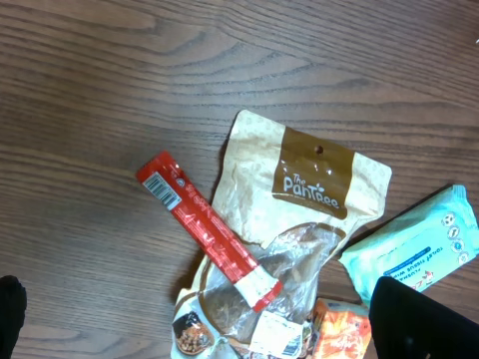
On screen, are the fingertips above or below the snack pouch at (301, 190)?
below
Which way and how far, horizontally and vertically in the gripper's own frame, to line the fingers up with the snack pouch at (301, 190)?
right by 8.9 cm; down by 5.2 cm
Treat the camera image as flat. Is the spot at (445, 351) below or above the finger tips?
below
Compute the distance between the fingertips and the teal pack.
roughly 29.4 cm
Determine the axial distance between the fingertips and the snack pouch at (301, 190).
roughly 16.4 cm
